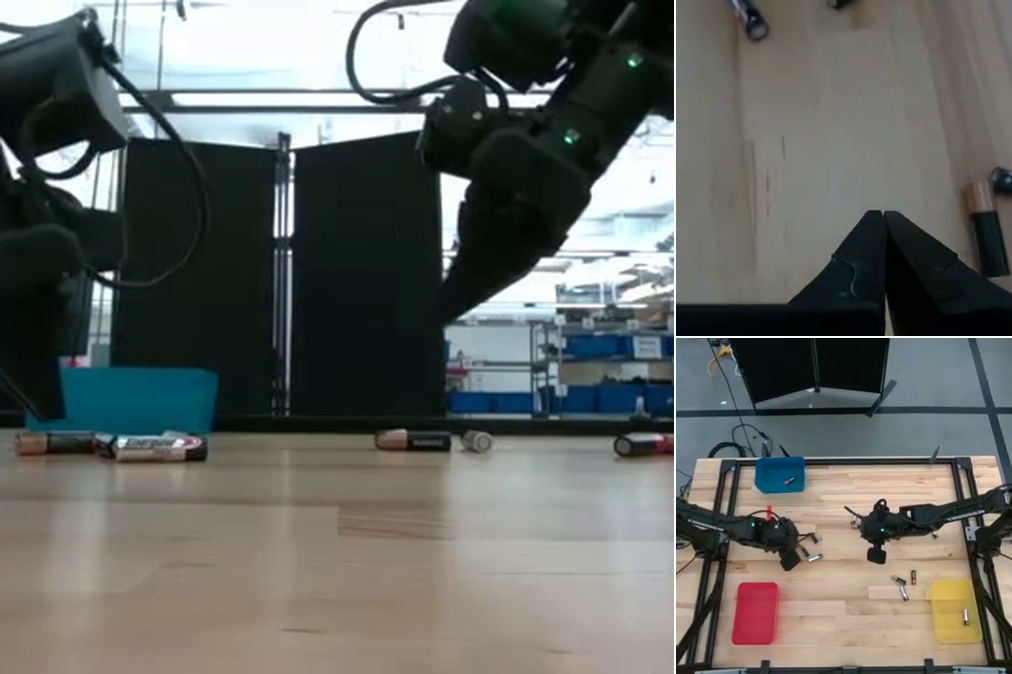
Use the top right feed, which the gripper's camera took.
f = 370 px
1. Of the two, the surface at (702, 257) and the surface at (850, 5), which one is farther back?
The farther one is the surface at (850, 5).
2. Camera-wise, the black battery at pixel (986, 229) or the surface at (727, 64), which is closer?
The closer one is the black battery at pixel (986, 229).
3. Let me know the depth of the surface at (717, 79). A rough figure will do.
The surface at (717, 79) sits about 21 centimeters away.
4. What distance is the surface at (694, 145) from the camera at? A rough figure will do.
I'd say 20 centimeters.
